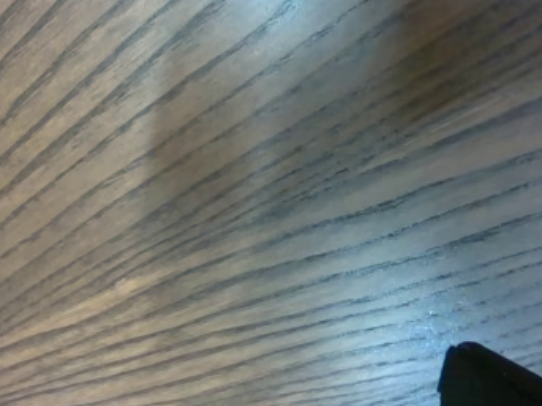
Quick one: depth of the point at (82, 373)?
approx. 201 millimeters

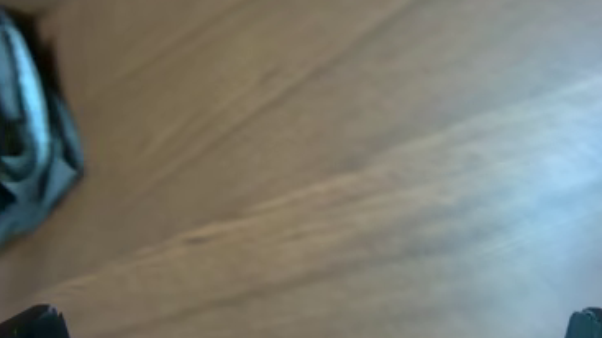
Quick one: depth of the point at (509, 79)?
approx. 393 millimeters

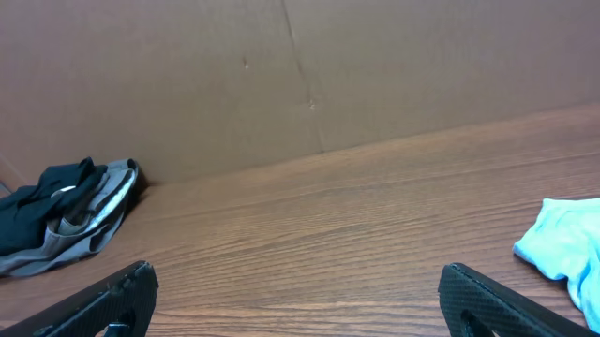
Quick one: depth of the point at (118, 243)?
approx. 547 millimeters

